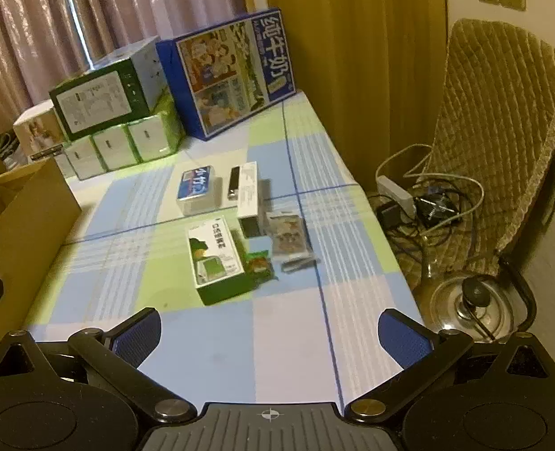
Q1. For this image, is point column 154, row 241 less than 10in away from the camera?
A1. No

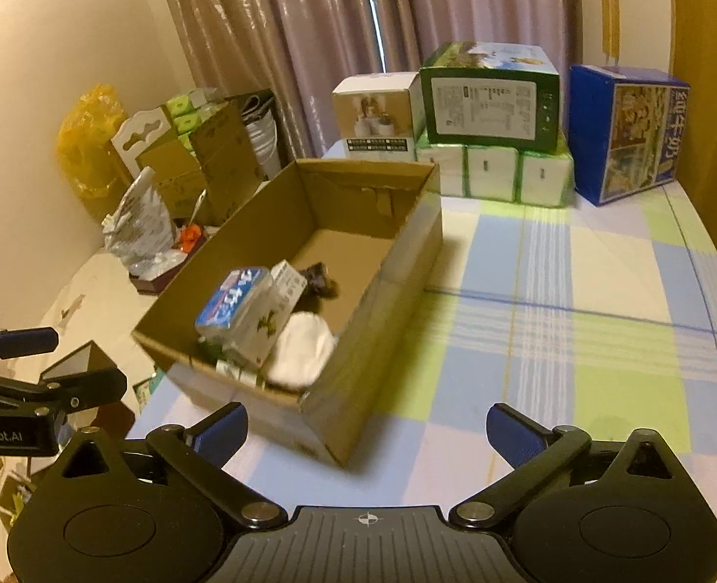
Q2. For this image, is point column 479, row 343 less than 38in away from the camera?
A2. Yes

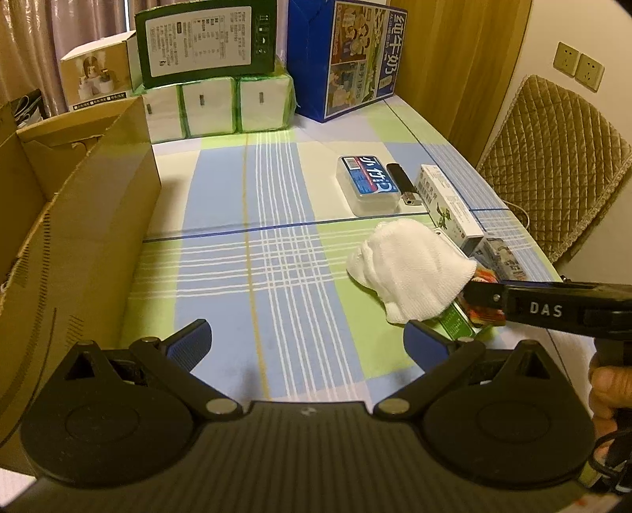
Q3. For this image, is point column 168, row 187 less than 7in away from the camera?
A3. No

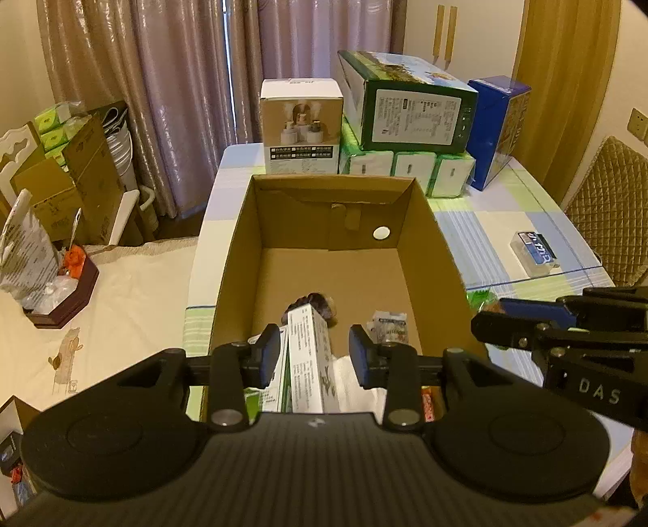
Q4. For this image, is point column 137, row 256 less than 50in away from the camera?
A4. Yes

